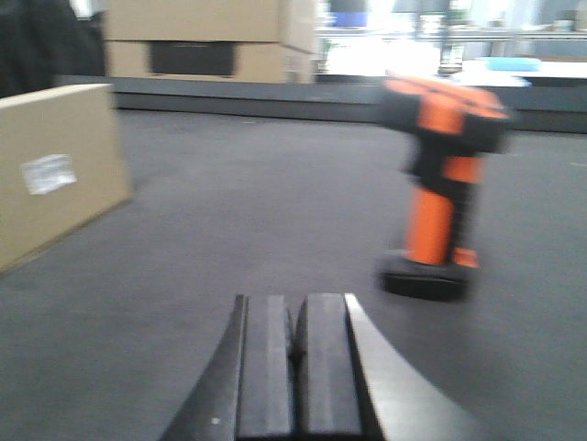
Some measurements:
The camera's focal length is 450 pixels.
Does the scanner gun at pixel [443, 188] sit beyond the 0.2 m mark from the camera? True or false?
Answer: True
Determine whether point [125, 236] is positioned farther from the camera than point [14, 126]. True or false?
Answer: True
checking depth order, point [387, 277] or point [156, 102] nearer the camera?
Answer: Point [387, 277]
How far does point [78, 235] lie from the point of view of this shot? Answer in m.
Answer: 0.484 m
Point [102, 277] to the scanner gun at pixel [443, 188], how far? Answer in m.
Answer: 0.300 m
